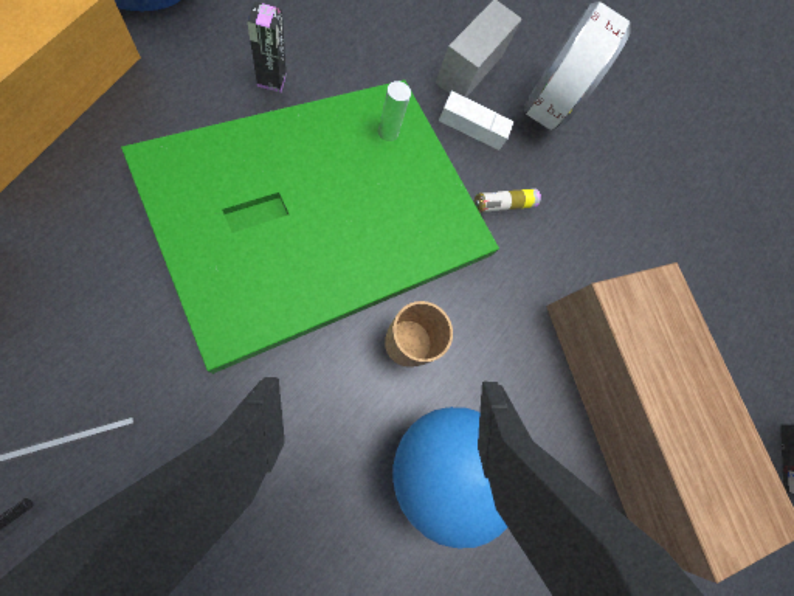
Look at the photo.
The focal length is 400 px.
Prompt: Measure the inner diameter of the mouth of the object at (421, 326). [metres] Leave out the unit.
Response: 0.033

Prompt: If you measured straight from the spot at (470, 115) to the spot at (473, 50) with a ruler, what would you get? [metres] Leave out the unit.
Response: 0.048

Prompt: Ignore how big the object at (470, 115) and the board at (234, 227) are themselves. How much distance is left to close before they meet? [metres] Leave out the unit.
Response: 0.017

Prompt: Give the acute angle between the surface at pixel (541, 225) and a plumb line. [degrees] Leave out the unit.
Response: 90

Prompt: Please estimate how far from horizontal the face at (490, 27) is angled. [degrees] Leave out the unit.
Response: 0

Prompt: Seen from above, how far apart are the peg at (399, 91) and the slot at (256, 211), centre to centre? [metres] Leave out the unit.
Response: 0.115

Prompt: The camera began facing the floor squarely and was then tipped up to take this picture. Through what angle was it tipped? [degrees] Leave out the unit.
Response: 21

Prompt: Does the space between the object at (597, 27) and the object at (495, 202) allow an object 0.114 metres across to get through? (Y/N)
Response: N

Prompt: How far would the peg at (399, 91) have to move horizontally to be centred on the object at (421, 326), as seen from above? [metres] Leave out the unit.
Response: 0.156

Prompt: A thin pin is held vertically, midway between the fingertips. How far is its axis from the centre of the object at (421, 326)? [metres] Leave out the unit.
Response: 0.060

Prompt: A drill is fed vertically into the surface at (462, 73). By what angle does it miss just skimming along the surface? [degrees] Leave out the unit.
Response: 0

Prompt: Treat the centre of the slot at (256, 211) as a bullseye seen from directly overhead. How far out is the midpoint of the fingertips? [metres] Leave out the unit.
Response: 0.142

